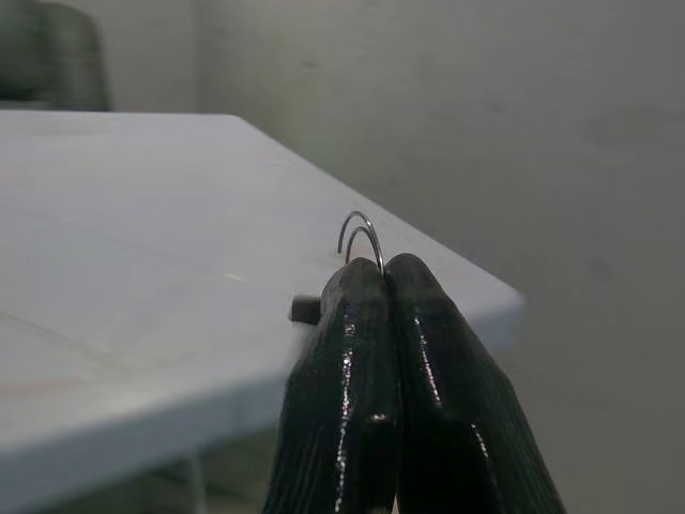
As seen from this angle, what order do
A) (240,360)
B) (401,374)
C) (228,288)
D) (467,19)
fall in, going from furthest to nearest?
(467,19)
(228,288)
(240,360)
(401,374)

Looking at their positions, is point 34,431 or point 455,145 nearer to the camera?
point 34,431

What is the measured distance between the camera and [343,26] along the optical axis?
967 millimetres

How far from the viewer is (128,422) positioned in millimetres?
208

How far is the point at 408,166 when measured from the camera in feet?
2.797

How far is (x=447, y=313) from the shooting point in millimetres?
72

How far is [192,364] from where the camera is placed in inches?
9.26

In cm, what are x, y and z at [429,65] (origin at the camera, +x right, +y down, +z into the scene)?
(16.5, -34.0, 79.9)

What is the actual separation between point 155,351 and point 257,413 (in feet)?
0.217

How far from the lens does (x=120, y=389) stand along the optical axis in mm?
214

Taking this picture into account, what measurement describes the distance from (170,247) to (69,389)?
16.6 cm

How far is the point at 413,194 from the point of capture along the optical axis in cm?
85.1

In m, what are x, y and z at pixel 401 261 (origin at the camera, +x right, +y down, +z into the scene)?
(0.013, 0.002, 0.095)

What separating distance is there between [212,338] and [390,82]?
74.2 cm

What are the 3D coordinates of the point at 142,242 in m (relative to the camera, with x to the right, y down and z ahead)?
(-0.167, -0.007, 0.369)

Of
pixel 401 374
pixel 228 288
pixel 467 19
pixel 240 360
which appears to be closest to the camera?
pixel 401 374

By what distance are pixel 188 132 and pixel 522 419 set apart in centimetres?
84.1

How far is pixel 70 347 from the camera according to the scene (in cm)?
23.8

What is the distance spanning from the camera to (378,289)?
0.081 metres

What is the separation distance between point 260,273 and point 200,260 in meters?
0.052

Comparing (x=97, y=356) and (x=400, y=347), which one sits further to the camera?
(x=97, y=356)

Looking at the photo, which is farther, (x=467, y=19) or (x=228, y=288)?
(x=467, y=19)
